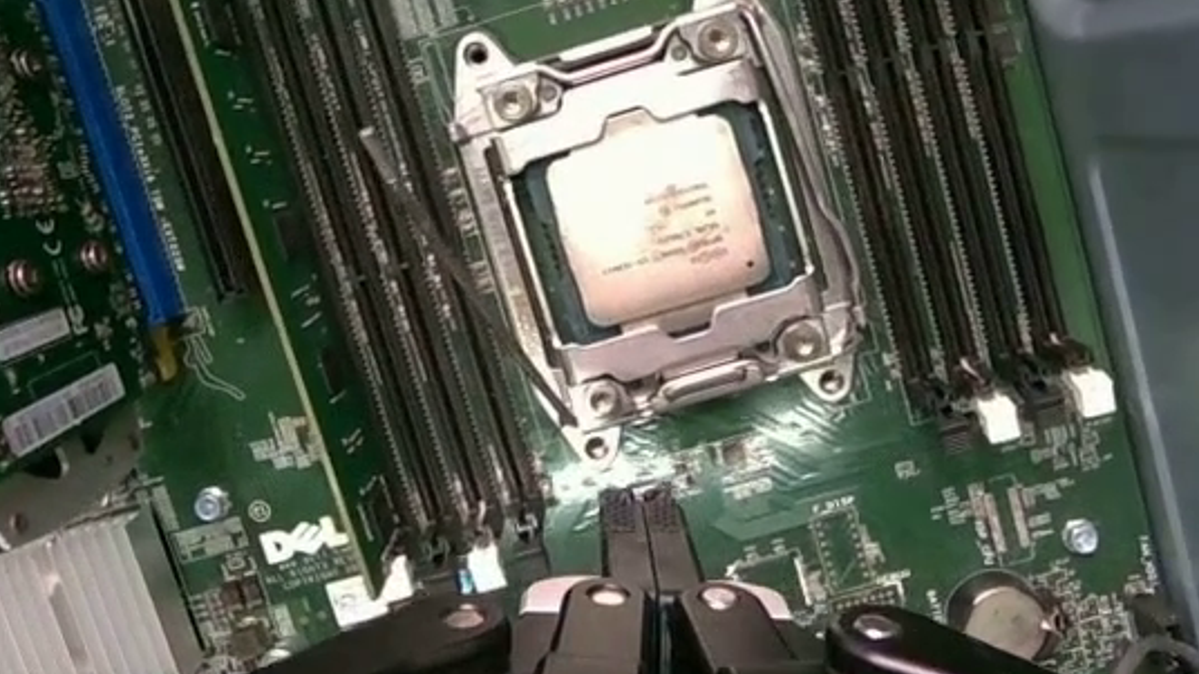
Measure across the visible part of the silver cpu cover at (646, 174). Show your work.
True size ~ 8.2 cm
Edges: (607, 42), (713, 395)
Apparent size = sqrt((713 - 607)**2 + (395 - 42)**2) = 369 px
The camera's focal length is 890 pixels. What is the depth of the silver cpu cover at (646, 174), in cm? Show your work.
Distance from the camera = focal length * true size / apparent size = 890 * 8.2 / 369 = 19.8 cm
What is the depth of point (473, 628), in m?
0.11
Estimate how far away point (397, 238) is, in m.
0.20
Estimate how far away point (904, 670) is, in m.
0.10
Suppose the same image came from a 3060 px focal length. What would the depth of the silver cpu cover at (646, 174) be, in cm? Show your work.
Distance from the camera = focal length * true size / apparent size = 3060 * 8.2 / 369 = 68.0 cm
